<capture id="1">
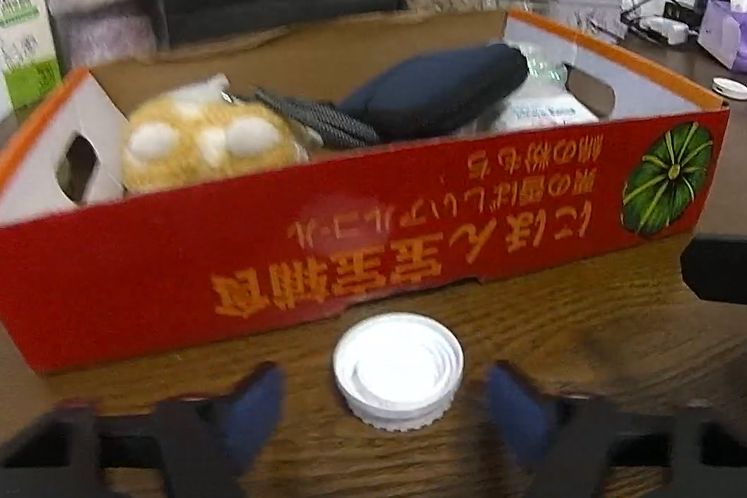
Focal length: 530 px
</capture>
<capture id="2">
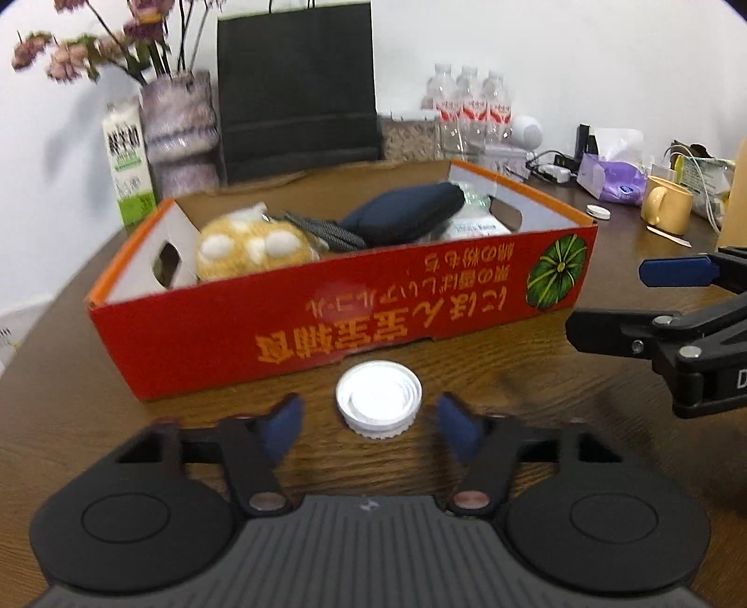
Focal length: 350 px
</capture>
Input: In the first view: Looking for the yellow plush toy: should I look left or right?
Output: Left
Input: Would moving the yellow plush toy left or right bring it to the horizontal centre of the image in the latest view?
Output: Right
